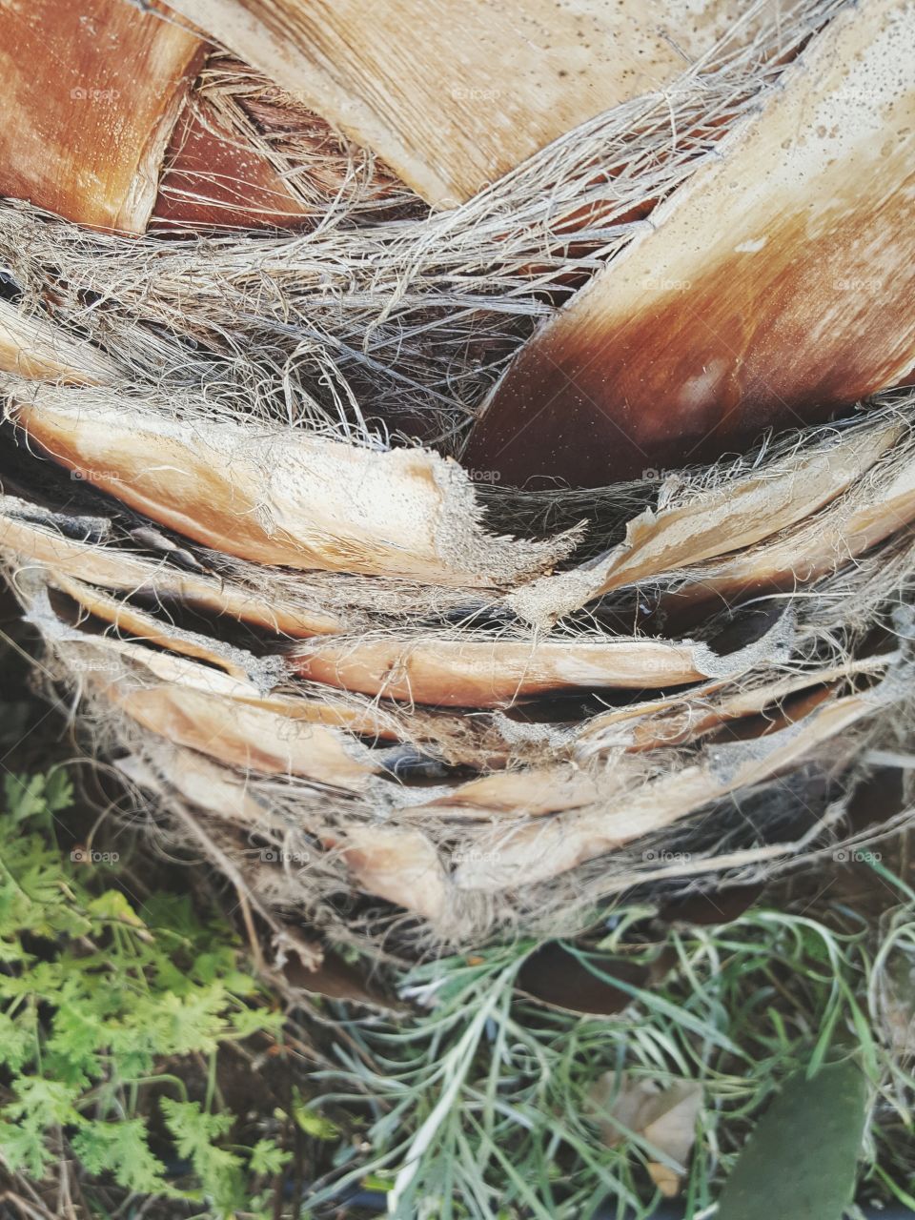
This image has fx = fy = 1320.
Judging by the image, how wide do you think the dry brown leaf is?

2.1 inches.

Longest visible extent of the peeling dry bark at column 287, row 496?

6.4 inches.

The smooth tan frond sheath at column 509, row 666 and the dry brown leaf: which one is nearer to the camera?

The smooth tan frond sheath.

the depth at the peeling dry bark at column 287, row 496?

14.7 inches.

